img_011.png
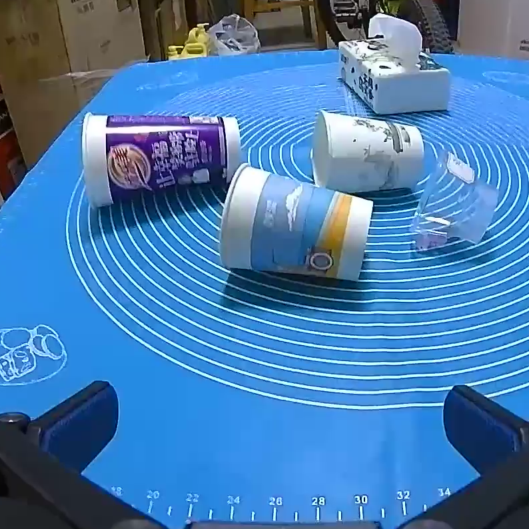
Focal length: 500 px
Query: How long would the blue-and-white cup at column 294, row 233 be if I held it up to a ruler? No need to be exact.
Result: Somewhere around 85 mm.
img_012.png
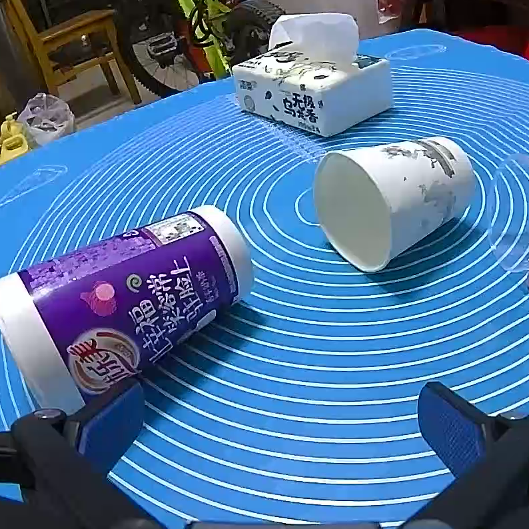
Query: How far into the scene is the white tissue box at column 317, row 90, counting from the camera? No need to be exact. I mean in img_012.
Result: Maybe 389 mm.
